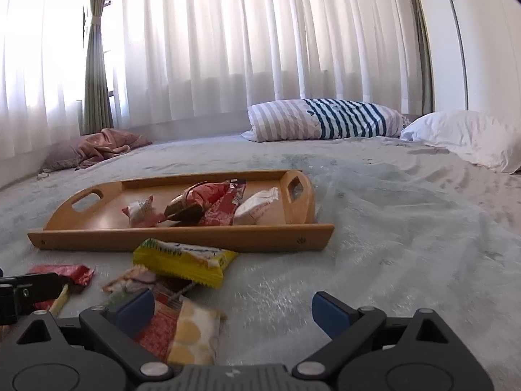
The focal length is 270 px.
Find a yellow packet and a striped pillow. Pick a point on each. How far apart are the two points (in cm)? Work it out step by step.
Yellow packet: pixel (201, 265), depth ≈ 18.6 cm
Striped pillow: pixel (308, 118), depth ≈ 118.6 cm
Offset in the image plane ≈ 66.2 cm
Depth offset = 118.6 - 18.6 = 100.0 cm
Distance = sqrt(offset in the image plane^2 + depth offset^2) = sqrt(66.2^2 + 100.0^2) = 119.9 cm
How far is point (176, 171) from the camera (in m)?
0.647
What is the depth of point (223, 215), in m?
0.302
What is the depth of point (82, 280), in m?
0.210
